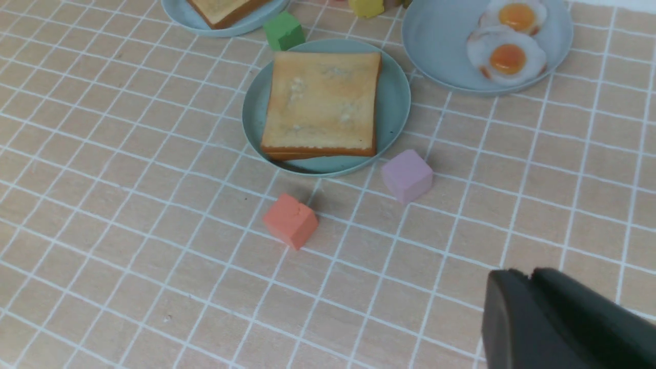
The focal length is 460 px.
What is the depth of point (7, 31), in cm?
68.9
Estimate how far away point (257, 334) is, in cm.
42.1
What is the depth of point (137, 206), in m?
0.506
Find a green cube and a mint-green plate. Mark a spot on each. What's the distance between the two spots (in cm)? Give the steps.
Green cube: pixel (284, 32), depth ≈ 55.7 cm
Mint-green plate: pixel (394, 103), depth ≈ 51.8 cm
Gap in the image plane ≈ 15.7 cm
Depth gap = 55.7 − 51.8 = 3.9 cm
Distance = √(gap in the image plane² + depth gap²) = √(15.7² + 3.9²) = 16.2 cm
